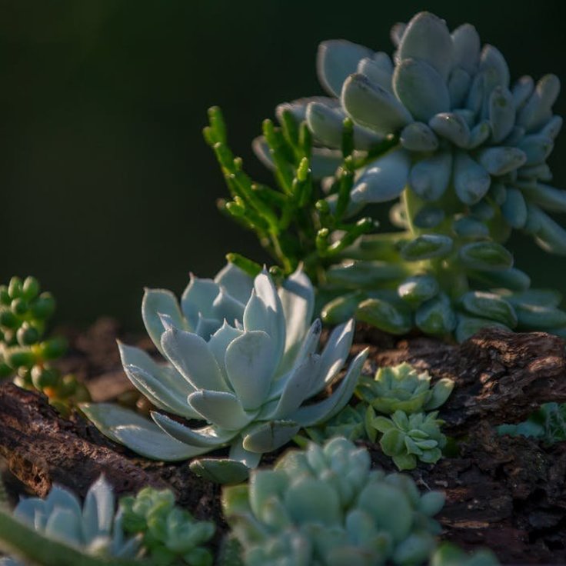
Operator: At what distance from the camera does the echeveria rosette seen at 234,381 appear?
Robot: 45.9 cm
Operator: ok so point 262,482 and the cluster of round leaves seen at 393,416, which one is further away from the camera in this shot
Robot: the cluster of round leaves seen at 393,416
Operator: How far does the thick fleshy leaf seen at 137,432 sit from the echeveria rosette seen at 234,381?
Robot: 4.1 cm
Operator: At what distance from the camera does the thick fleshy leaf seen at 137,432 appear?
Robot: 47.1 cm
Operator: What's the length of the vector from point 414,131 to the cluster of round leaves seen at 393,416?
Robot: 11.0 cm
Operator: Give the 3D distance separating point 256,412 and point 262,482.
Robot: 9.5 cm
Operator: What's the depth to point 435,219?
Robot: 52.3 cm
